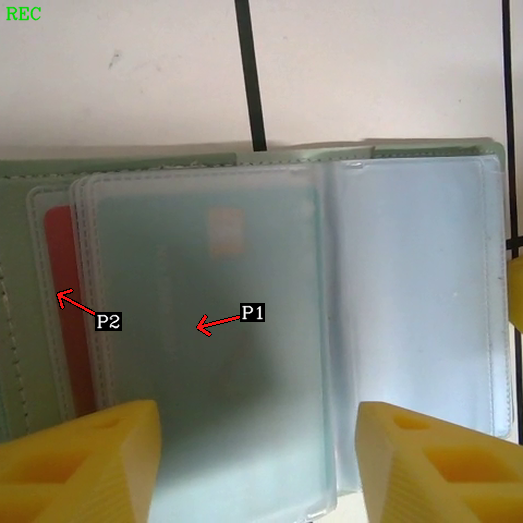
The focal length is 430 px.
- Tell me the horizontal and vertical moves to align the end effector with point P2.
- left 4.3 centimetres, up 2.5 centimetres
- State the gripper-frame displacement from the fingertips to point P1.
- left 1.4 centimetres, up 1.5 centimetres, forward 1.3 centimetres
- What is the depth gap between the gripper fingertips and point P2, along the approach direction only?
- 1.1 centimetres
